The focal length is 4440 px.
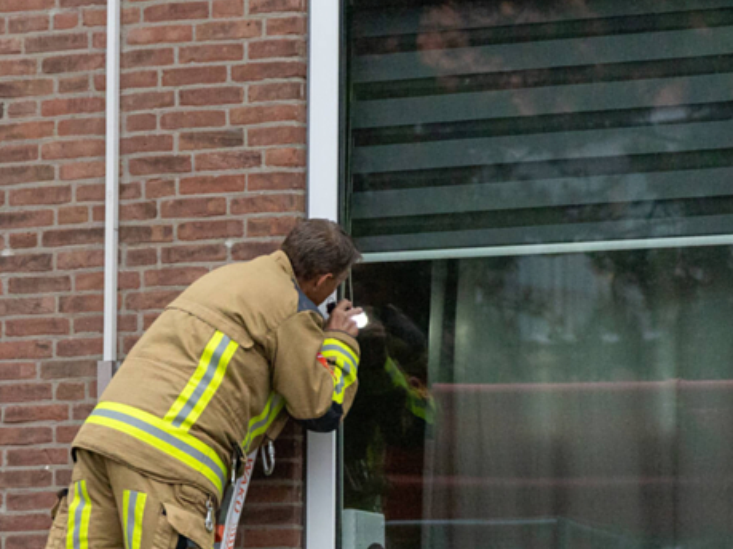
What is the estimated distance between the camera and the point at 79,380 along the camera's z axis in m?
15.2

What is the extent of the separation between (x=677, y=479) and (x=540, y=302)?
2.85 feet

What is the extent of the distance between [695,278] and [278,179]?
1498mm

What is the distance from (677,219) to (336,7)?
58.1 inches

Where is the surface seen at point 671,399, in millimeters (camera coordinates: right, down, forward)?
(986, 406, 14377)

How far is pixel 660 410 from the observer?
14383mm

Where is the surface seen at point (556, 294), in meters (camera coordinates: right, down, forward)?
(0.63, 0.07, 14.73)

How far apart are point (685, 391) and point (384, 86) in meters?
1.63

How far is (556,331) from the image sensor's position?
14.7m

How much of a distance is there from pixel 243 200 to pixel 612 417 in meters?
1.50

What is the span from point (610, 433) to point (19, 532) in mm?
2135

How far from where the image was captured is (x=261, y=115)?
15049mm

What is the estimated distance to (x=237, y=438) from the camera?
45.7ft

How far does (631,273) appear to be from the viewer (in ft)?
47.8

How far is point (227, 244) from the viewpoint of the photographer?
589 inches

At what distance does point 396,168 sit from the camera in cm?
1507

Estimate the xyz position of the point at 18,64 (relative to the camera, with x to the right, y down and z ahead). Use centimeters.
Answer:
(-123, -74, 1567)

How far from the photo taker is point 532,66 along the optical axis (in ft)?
48.9
